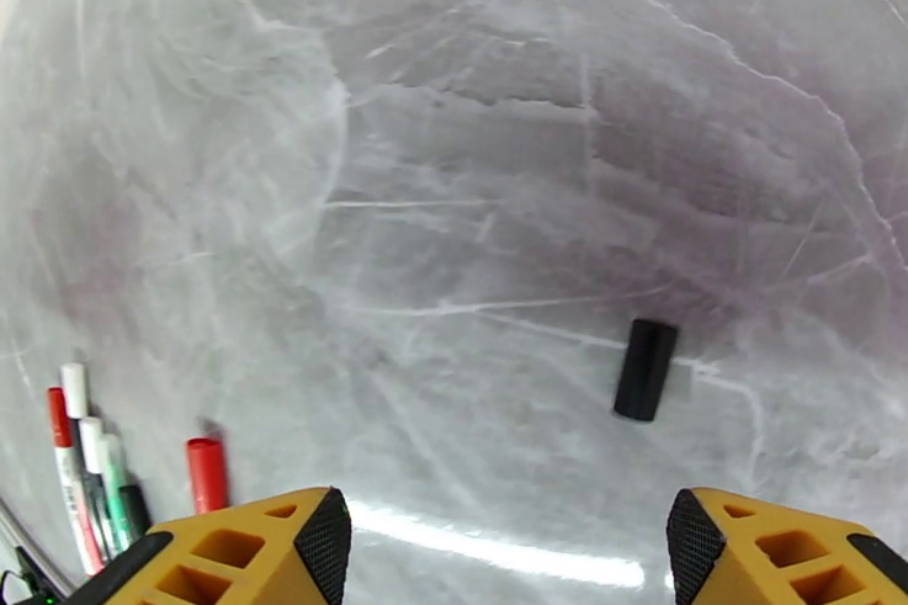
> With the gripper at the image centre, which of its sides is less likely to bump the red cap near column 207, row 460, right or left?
right
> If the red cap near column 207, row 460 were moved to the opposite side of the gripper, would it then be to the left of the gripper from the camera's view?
no
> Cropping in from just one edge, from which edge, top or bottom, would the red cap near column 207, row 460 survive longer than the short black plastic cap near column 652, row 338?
top
